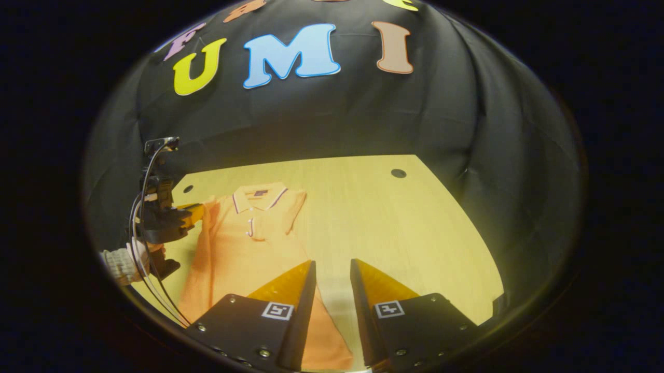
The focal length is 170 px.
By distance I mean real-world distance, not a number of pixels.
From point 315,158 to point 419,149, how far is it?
44.2 centimetres

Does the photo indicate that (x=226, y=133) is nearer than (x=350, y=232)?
No

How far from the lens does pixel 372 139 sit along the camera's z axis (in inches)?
23.94

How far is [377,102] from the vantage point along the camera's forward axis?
51.2cm

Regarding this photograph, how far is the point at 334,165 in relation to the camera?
1.977 ft

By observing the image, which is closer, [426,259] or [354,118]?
[426,259]

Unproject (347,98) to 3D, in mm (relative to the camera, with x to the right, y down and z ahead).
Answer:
(51, -372, 501)

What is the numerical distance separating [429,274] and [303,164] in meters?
0.565

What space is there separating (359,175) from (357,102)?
30.0 centimetres

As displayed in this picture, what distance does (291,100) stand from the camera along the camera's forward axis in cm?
49.5

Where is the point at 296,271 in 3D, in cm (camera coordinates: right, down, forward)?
(-3.0, 7.5, 12.0)

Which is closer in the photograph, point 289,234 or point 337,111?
point 289,234

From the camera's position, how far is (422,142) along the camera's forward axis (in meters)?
0.597

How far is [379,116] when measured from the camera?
547 mm

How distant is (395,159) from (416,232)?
38.1 centimetres

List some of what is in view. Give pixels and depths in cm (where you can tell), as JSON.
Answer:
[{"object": "knit sleeve", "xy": [118, 264]}, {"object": "cable", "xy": [143, 192]}, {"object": "orange shirt", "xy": [244, 248], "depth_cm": 31.1}, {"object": "desk", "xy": [415, 228], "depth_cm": 34.3}, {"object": "black cloth wall", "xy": [337, 119], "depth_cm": 55.4}]

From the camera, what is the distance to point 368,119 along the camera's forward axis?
21.95 inches

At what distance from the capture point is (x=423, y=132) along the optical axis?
0.569 m
